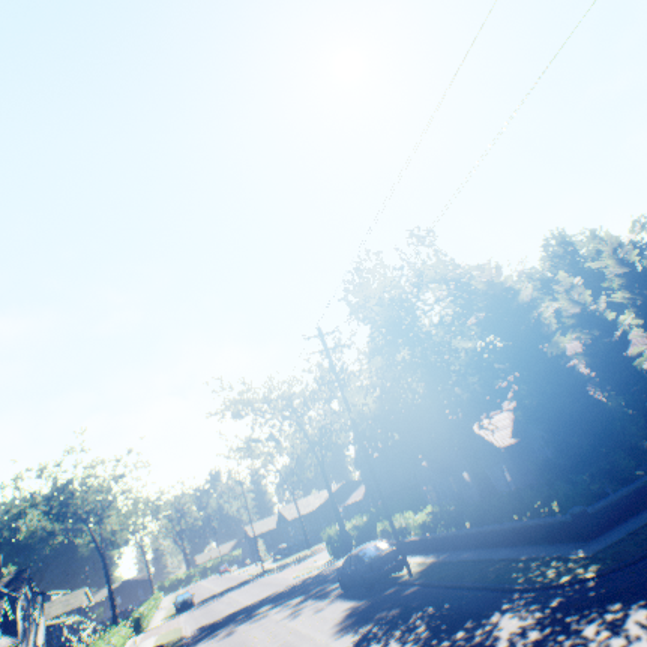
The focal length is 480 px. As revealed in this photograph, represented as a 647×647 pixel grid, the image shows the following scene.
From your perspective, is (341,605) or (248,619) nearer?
(341,605)

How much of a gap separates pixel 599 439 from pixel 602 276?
212 feet

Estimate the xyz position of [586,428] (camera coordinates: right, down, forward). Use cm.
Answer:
(991, 383, 1840)

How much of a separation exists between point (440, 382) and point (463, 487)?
21.5 m

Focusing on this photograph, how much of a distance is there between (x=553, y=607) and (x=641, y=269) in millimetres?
17770

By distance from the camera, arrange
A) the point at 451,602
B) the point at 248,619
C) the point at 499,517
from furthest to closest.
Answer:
the point at 248,619, the point at 499,517, the point at 451,602

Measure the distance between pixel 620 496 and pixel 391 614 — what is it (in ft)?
28.8

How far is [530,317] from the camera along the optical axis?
804 inches

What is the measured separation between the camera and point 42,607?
186 feet

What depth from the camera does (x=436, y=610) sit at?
627 inches

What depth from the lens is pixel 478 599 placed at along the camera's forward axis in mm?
15167

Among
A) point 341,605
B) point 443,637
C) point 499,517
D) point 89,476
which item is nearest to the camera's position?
point 443,637

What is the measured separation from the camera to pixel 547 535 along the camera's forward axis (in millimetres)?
17733

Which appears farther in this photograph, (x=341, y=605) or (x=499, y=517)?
(x=341, y=605)

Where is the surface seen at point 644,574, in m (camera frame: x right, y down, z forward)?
(7.36, 5.62, 11.53)

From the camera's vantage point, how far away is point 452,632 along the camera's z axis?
13302 mm

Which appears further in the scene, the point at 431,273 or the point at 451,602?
the point at 431,273

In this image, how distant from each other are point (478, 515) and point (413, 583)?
4152mm

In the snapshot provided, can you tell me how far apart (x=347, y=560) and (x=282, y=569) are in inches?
1285

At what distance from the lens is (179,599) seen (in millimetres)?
55247

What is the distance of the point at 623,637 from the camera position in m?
9.17

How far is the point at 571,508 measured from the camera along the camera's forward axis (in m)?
16.8

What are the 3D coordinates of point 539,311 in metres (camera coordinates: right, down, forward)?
(8.63, -0.57, 18.95)
